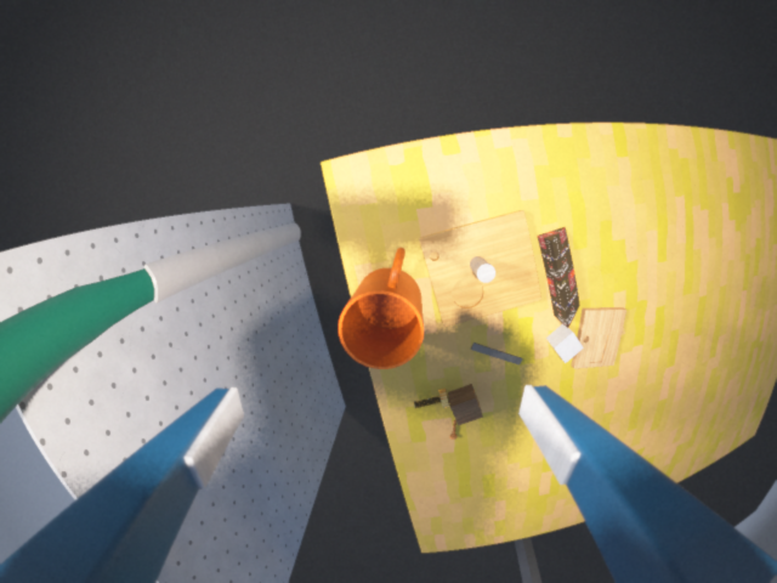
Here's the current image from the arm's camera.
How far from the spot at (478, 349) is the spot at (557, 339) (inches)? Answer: 4.5
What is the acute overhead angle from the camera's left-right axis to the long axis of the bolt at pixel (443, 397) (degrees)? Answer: 17
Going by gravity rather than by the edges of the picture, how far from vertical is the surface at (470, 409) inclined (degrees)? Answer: 90
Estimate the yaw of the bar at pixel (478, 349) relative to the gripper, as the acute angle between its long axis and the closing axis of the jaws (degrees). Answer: 18
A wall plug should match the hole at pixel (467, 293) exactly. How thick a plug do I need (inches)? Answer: 1.6
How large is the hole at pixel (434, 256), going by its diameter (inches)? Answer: 0.5
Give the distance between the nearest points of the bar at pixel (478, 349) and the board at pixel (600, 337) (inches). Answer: 3.4
